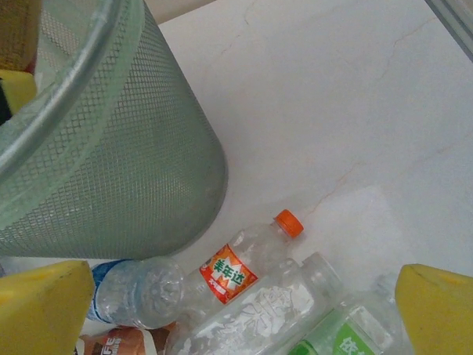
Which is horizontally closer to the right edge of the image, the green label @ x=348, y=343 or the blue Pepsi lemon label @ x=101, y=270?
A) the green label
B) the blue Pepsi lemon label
A

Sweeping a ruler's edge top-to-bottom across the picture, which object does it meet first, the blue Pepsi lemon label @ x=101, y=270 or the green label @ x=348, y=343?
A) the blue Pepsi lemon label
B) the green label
A

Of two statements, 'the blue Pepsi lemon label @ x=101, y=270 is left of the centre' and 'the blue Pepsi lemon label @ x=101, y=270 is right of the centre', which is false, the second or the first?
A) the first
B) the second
B

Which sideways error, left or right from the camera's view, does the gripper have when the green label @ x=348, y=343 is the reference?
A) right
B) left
B

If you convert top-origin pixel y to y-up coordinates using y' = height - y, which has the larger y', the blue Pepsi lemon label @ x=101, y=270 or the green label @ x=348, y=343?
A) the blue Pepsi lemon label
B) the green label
A

